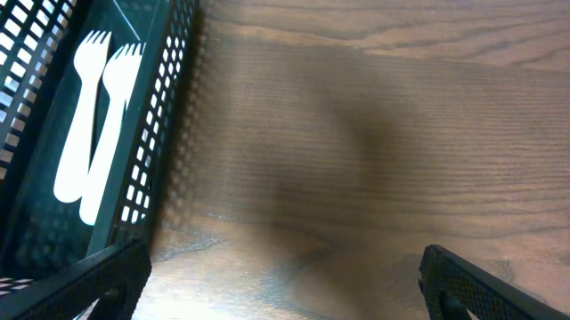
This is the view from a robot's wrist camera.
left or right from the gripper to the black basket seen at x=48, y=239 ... left
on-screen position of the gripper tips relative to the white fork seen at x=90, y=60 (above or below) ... below
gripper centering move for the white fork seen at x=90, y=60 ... left 7 inches; up 2 inches
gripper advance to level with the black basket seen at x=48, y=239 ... 3 inches
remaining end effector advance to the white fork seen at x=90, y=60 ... 7 inches
